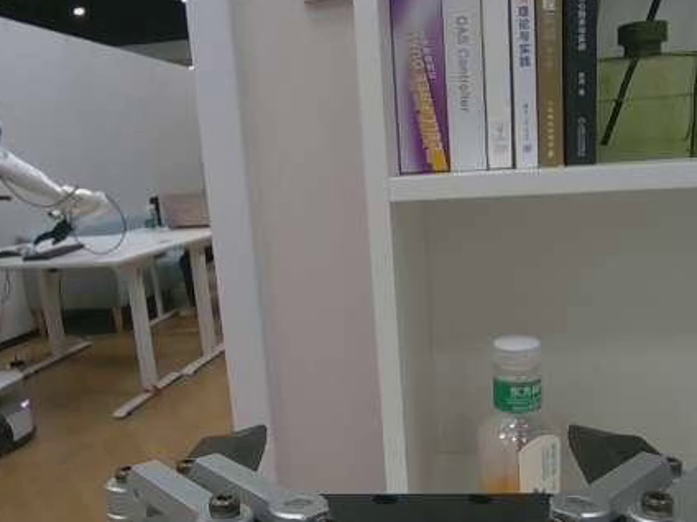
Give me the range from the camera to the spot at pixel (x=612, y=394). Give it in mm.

Depth: 726 mm.

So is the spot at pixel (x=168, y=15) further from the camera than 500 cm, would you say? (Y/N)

Y

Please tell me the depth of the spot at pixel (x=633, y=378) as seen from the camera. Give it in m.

0.717 m.

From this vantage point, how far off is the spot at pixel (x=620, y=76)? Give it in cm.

I'd say 55.7 cm.

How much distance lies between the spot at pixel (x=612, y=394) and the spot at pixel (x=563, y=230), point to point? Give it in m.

Close to 0.201 m.

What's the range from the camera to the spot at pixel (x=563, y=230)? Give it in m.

I'd estimate 0.708 m.

